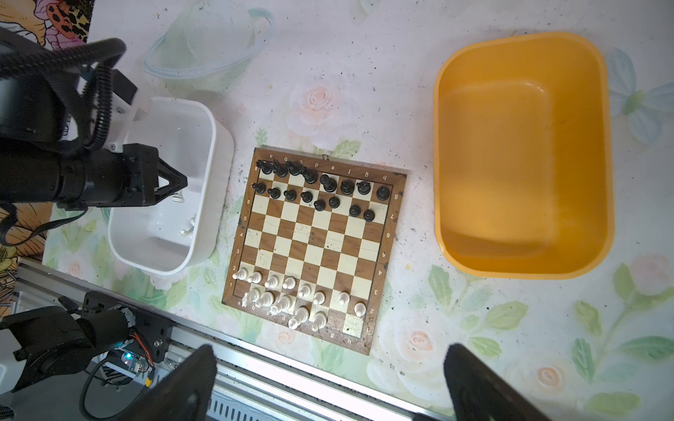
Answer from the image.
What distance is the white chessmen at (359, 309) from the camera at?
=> Around 0.323 m.
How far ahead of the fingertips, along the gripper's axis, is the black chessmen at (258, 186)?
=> Approximately 0.282 m.
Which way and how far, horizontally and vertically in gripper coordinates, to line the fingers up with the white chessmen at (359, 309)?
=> The alignment correction needed for the white chessmen at (359, 309) in the gripper frame is 0.042 m right and 0.157 m down.
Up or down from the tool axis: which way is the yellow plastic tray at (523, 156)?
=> In the end effector's frame, pointing straight at the yellow plastic tray at (523, 156) requires the gripper to move up.
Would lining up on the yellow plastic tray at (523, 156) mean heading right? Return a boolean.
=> true
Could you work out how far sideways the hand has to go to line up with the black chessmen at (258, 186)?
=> Looks like 0.105 m left.
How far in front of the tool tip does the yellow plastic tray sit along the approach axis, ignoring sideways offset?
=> 0.245 m along the approach axis.
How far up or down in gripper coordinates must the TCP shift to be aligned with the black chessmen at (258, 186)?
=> The gripper's vertical error to the black chessmen at (258, 186), expressed in its own frame, is 0.027 m down.
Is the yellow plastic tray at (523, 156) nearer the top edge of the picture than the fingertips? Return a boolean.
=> True.
